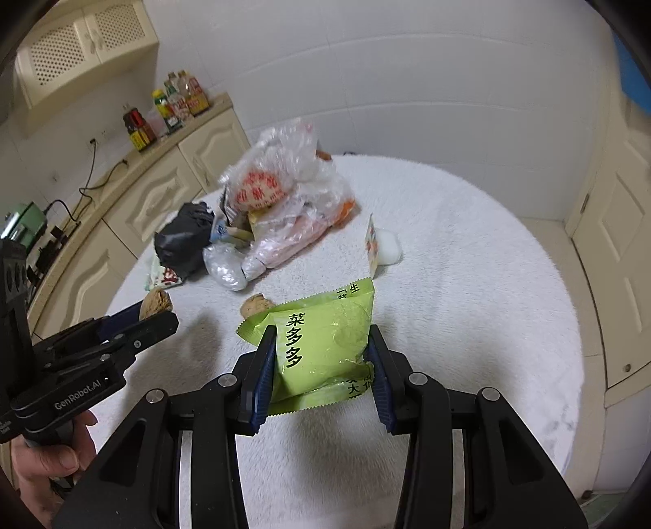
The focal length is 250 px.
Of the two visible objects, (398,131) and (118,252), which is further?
(398,131)

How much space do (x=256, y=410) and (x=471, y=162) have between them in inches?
47.19

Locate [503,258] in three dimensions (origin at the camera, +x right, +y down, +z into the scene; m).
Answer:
(0.156, -0.008, 0.170)

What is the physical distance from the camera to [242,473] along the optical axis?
4.66 inches

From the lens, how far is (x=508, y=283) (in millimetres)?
155

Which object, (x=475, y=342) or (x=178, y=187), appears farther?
(x=178, y=187)

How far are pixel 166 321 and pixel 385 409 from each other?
15.5 cm

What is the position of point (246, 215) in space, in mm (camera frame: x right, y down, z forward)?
(-71, -51, 235)

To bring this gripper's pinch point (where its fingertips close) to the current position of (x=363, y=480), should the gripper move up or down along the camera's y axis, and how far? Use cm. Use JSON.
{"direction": "down", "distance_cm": 8.6}

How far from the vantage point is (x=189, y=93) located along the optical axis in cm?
82.0

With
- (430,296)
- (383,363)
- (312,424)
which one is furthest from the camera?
(430,296)

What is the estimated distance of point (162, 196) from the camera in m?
0.739

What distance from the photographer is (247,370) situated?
82mm

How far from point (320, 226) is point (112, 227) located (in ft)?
2.367

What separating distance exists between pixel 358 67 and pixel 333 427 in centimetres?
106.9

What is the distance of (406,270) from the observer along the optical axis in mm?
193

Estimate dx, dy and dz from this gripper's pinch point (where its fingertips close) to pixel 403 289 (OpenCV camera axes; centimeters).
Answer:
(6.3, -2.0, 5.4)

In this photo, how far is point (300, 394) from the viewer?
93mm

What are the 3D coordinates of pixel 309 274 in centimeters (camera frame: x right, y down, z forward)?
(-0.8, 0.6, 21.7)

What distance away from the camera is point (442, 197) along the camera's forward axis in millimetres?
236

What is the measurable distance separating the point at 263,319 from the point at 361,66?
1.021m

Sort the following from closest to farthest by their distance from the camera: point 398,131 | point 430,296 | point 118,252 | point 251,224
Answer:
point 430,296
point 251,224
point 118,252
point 398,131

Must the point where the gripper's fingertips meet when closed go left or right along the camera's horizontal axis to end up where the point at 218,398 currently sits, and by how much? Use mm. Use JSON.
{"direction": "left", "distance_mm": 32}

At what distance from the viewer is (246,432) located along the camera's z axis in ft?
0.208

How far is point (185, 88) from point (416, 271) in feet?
4.017

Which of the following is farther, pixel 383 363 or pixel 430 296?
pixel 430 296

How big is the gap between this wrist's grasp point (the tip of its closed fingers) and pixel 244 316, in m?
0.098
